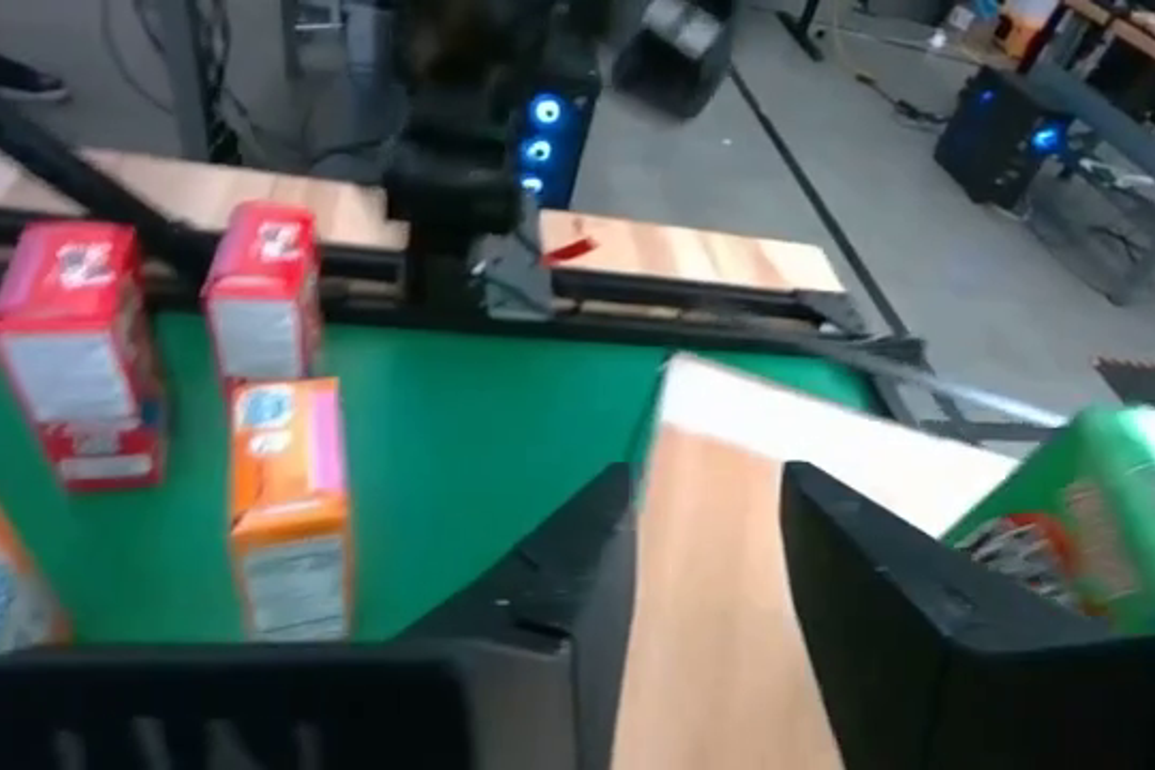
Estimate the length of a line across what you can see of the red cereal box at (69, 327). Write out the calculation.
Physical span: about 13.5 cm
Edges: (50, 224), (99, 489)
Apparent span = sqrt((99 - 50)^2 + (489 - 224)^2) = 269 px
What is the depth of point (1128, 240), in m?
3.057
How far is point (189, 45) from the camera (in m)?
1.236
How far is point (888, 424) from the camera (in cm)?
35.5
